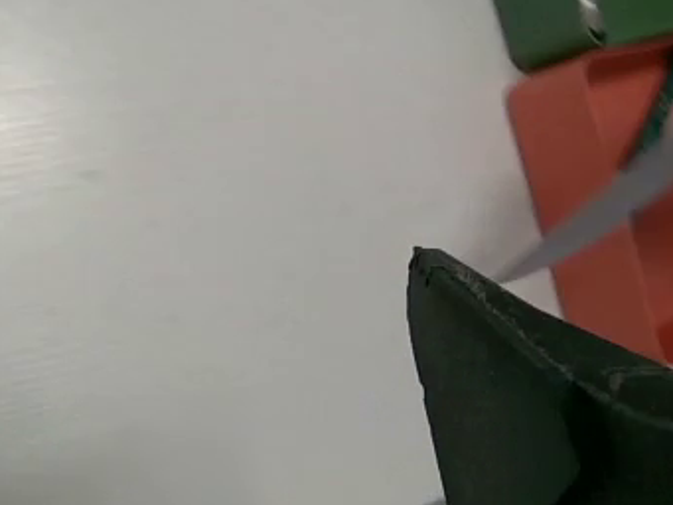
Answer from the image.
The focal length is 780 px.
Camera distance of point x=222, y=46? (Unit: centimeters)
38.9
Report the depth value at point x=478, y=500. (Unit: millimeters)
116
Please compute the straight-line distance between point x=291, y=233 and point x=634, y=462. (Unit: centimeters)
33.6
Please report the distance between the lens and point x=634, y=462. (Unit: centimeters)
7.3
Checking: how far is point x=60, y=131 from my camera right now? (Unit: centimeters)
34.0
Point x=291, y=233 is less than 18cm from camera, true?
No
